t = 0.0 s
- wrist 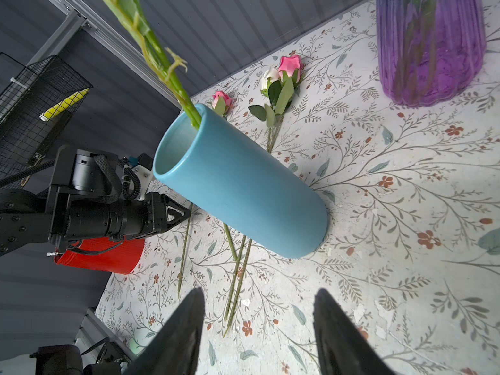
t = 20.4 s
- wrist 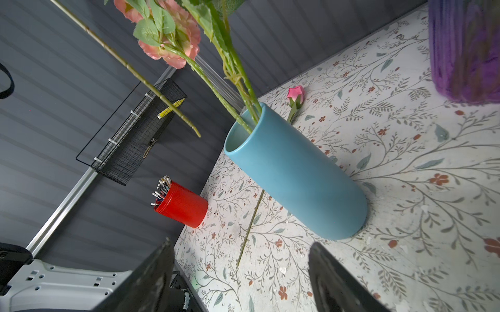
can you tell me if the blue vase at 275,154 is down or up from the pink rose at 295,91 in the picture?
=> down
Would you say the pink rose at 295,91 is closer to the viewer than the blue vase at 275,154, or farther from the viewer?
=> farther
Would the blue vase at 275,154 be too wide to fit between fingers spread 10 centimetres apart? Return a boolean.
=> false
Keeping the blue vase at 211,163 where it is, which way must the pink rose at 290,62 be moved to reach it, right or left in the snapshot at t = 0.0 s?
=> left
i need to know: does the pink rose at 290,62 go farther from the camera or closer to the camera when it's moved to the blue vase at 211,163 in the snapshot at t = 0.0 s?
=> closer
